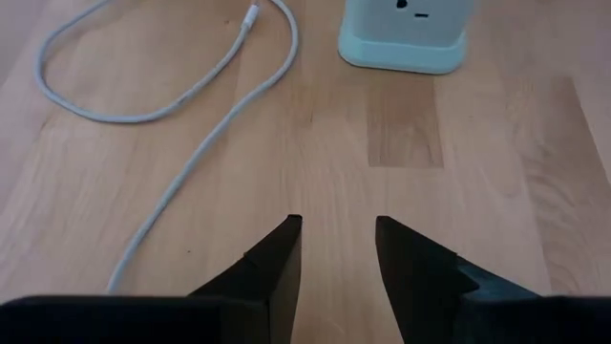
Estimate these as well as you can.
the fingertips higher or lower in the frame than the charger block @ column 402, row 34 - Lower.
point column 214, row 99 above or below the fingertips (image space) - Above.
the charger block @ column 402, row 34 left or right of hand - Right.
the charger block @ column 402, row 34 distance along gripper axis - 0.109 metres.
